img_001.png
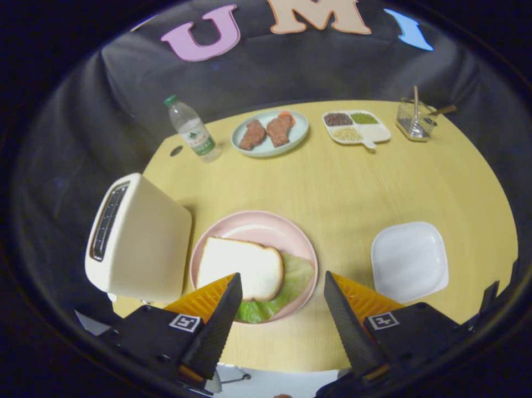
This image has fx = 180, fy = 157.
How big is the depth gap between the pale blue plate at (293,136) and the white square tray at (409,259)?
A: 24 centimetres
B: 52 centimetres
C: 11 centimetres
A: 24 centimetres
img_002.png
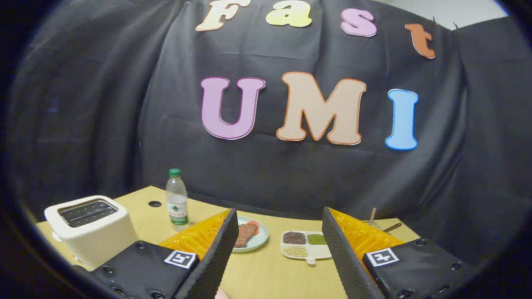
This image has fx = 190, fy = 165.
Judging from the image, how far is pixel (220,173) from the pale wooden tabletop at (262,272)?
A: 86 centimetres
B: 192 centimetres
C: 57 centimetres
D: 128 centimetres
C: 57 centimetres
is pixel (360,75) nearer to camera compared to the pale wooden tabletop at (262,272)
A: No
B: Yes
A: No
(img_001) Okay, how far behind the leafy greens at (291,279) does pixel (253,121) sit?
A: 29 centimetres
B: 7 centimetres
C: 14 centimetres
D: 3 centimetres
A: 29 centimetres
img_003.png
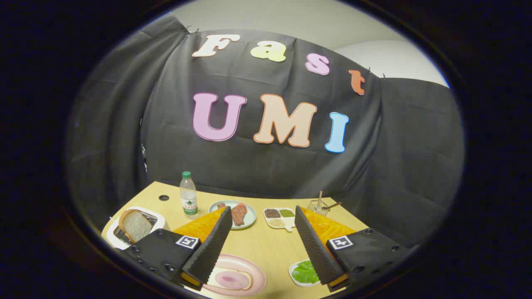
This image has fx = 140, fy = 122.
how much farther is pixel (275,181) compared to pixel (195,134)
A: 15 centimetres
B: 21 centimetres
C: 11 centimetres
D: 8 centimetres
A: 15 centimetres
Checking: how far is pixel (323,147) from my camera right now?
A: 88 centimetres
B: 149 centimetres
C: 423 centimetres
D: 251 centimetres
A: 88 centimetres
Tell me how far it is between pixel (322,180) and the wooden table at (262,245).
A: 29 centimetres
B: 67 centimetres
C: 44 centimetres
B: 67 centimetres
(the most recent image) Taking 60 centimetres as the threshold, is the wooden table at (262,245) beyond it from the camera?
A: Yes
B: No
B: No
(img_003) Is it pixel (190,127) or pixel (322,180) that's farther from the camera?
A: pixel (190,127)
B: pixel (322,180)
B: pixel (322,180)
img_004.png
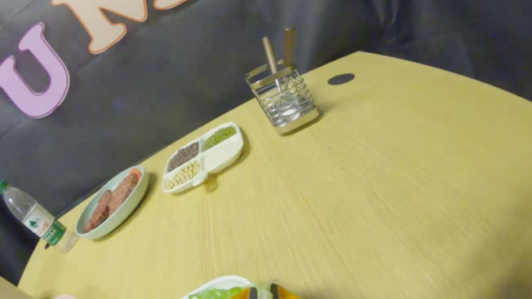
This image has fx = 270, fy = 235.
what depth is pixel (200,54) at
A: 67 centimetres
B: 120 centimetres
A: 67 centimetres
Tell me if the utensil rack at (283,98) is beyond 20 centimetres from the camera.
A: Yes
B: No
A: Yes
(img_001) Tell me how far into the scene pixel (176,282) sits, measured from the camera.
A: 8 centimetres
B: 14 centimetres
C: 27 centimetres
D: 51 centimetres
C: 27 centimetres
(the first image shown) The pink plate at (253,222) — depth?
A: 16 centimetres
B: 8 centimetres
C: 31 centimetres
C: 31 centimetres
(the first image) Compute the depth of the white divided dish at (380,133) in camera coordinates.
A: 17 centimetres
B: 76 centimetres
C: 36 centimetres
C: 36 centimetres
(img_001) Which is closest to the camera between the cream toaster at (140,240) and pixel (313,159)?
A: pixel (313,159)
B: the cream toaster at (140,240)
B: the cream toaster at (140,240)
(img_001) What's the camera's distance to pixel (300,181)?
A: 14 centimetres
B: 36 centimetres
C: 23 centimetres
B: 36 centimetres
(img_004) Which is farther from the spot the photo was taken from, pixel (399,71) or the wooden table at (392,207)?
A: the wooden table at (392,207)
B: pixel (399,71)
B: pixel (399,71)
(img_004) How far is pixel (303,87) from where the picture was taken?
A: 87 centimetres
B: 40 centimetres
B: 40 centimetres
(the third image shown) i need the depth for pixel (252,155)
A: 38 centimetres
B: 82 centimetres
B: 82 centimetres
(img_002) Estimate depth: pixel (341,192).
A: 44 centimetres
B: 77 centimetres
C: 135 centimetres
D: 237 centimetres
B: 77 centimetres
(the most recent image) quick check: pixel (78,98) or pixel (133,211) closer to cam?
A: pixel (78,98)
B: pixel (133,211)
B: pixel (133,211)
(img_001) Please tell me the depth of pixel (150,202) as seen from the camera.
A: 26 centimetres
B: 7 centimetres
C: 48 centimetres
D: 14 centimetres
A: 26 centimetres
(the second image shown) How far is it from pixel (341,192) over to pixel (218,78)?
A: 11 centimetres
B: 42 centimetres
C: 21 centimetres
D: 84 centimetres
D: 84 centimetres
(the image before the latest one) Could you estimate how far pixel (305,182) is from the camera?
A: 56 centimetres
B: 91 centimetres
B: 91 centimetres
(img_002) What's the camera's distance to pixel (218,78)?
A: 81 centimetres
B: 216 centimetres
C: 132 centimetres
A: 81 centimetres
